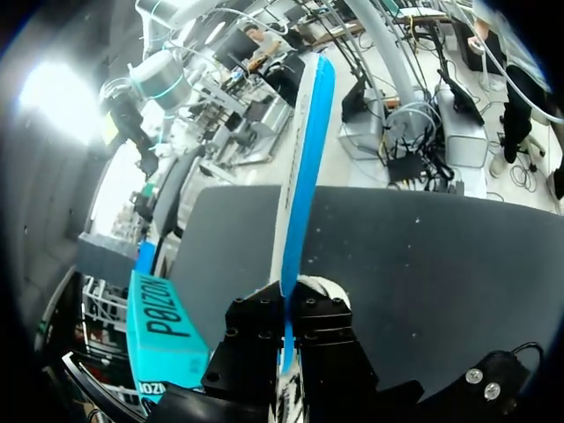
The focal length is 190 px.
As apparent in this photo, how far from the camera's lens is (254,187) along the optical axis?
0.395 m

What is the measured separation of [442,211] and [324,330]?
0.174 meters

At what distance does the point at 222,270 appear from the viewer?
1.171 ft

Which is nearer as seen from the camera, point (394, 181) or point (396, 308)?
point (396, 308)

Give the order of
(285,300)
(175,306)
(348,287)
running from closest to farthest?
(285,300) → (348,287) → (175,306)

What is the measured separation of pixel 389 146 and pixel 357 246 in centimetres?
84.5

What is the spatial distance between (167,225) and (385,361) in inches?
50.07

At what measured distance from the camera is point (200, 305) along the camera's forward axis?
36.8 centimetres

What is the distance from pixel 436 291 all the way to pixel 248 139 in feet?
7.617

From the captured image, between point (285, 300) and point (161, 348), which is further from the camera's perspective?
point (161, 348)

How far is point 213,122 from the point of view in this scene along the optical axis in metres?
3.099

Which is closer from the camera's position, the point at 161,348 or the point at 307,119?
the point at 307,119

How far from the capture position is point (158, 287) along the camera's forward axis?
17.87 inches

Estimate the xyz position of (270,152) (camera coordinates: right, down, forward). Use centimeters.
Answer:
(-17.6, -63.8, 177.4)

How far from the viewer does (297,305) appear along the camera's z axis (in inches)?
3.28

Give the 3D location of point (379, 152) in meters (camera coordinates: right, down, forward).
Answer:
(0.464, -0.325, 0.825)

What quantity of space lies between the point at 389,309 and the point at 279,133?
1948mm

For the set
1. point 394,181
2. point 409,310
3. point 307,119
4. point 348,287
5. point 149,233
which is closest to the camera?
point 307,119

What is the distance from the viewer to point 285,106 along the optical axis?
5.986 ft

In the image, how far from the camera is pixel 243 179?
6.648 ft

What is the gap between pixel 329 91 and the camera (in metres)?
0.063

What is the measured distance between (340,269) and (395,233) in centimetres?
7.4

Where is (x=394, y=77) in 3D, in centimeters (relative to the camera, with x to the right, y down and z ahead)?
(46.8, -61.2, 54.5)
